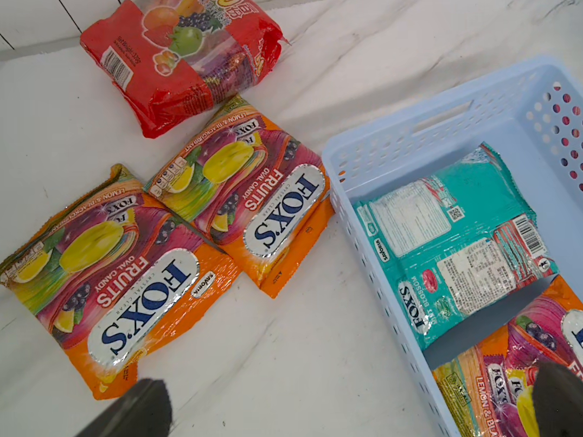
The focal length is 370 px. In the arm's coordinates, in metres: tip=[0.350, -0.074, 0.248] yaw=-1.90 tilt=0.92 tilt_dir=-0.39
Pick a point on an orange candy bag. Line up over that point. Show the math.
Orange candy bag: pixel (115, 275)
Where the gripper would land: (304, 375)
Error right in the image: about -0.156 m
Error up in the image: about 0.068 m
Image right, in the arm's axes = (cos(yaw), sin(yaw)) = (cos(-1.90), sin(-1.90)) = (-0.323, -0.946)
Image up, in the arm's axes = (-sin(yaw), cos(yaw)) = (0.946, -0.323)
Move = error right * image right + error up * image up = -0.156 * (-0.323, -0.946) + 0.068 * (0.946, -0.323) = (0.115, 0.126) m
Target = tip + move = (0.350, -0.074) + (0.115, 0.126) = (0.465, 0.052) m
Length of the move = sqrt(0.115^2 + 0.126^2) = 0.171 m
Lined up before the move (within 0.02 m)? 0.171 >= 0.02, so no
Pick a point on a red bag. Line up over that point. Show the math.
Red bag: pixel (187, 43)
Where the gripper would land: (304, 375)
Error right in the image: about -0.123 m
Error up in the image: about 0.273 m
Image right, in the arm's axes = (cos(yaw), sin(yaw)) = (cos(-1.90), sin(-1.90)) = (-0.323, -0.946)
Image up, in the arm's axes = (-sin(yaw), cos(yaw)) = (0.946, -0.323)
Move = error right * image right + error up * image up = -0.123 * (-0.323, -0.946) + 0.273 * (0.946, -0.323) = (0.298, 0.028) m
Target = tip + move = (0.350, -0.074) + (0.298, 0.028) = (0.648, -0.046) m
Length of the move = sqrt(0.298^2 + 0.028^2) = 0.299 m
Lined up before the move (within 0.02 m)? 0.299 >= 0.02, so no
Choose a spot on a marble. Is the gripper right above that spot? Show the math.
Marble: pixel (303, 424)
Where the gripper would land: (304, 375)
Error right in the image: about 0.000 m
Error up in the image: about -0.033 m
Image right, in the arm's axes = (cos(yaw), sin(yaw)) = (cos(-1.90), sin(-1.90)) = (-0.323, -0.946)
Image up, in the arm's axes = (-sin(yaw), cos(yaw)) = (0.946, -0.323)
Move = error right * image right + error up * image up = 0.000 * (-0.323, -0.946) + (-0.033) * (0.946, -0.323) = (-0.031, 0.011) m
Target = tip + move = (0.350, -0.074) + (-0.031, 0.011) = (0.319, -0.063) m
Length of the move = sqrt((-0.031)^2 + 0.011^2) = 0.033 m
Lined up (within 0.02 m)? 0.033 >= 0.02, so no
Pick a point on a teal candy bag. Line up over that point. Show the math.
Teal candy bag: pixel (451, 230)
Where the gripper would land: (304, 375)
Error right in the image: about 0.125 m
Error up in the image: about 0.108 m
Image right, in the arm's axes = (cos(yaw), sin(yaw)) = (cos(-1.90), sin(-1.90)) = (-0.323, -0.946)
Image up, in the arm's axes = (-sin(yaw), cos(yaw)) = (0.946, -0.323)
Move = error right * image right + error up * image up = 0.125 * (-0.323, -0.946) + 0.108 * (0.946, -0.323) = (0.062, -0.153) m
Target = tip + move = (0.350, -0.074) + (0.062, -0.153) = (0.412, -0.227) m
Length of the move = sqrt(0.062^2 + (-0.153)^2) = 0.165 m
Lined up before the move (within 0.02 m)? 0.165 >= 0.02, so no
